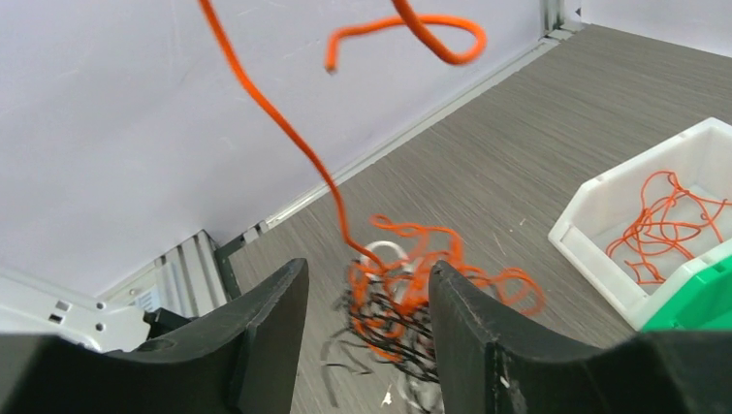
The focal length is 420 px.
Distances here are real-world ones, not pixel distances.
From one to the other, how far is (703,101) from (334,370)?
545mm

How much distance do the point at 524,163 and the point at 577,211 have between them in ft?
0.514

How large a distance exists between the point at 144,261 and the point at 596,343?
634 mm

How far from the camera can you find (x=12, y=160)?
0.513 meters

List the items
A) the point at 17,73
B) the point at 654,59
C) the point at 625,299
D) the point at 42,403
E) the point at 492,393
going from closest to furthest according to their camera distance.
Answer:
the point at 42,403, the point at 492,393, the point at 625,299, the point at 17,73, the point at 654,59

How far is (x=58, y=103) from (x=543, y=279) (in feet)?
1.935

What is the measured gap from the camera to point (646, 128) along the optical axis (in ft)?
1.665

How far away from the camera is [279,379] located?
101mm

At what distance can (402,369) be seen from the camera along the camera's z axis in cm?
41.0

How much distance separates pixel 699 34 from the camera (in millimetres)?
575

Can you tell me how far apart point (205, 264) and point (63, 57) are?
0.311 metres

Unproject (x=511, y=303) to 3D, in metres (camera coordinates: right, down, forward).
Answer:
(0.147, 0.098, 0.417)

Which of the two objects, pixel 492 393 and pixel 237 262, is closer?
pixel 492 393

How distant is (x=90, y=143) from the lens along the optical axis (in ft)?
1.787

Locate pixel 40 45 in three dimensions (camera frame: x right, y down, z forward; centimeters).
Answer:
(-36.0, -17.9, 47.0)

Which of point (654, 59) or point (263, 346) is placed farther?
point (654, 59)

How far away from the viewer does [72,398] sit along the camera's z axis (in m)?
0.038

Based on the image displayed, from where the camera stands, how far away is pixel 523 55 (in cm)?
74.8

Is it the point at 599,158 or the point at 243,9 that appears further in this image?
the point at 243,9

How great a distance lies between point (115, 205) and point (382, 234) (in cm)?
38.3

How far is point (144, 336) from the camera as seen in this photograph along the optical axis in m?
0.342

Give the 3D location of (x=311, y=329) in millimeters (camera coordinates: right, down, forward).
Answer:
(-63, 142, 484)

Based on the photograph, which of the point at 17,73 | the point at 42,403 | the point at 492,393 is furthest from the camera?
the point at 17,73
